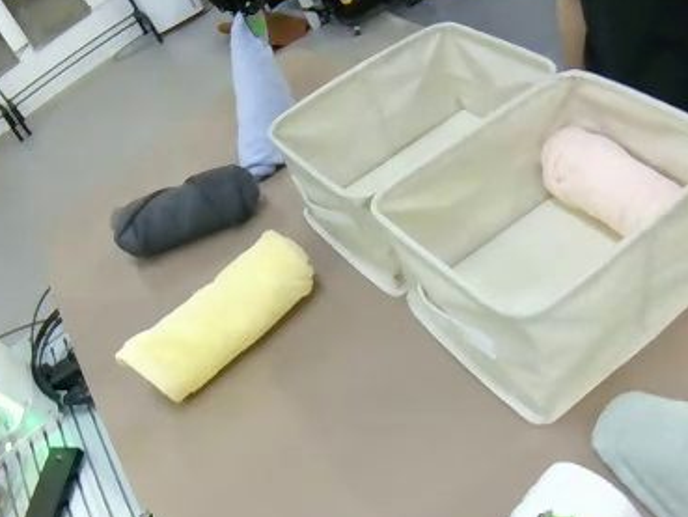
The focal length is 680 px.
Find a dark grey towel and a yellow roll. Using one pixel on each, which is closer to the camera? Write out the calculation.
Dark grey towel: at (213, 202), depth ≈ 86.0 cm
Yellow roll: at (226, 316), depth ≈ 71.1 cm
Compare the depths: 71.1 < 86.0
Closer to the camera: yellow roll
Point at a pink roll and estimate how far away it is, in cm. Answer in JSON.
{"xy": [590, 174], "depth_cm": 62.9}
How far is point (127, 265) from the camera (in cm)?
93.8
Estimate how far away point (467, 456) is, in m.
0.58
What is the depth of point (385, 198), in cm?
61.2
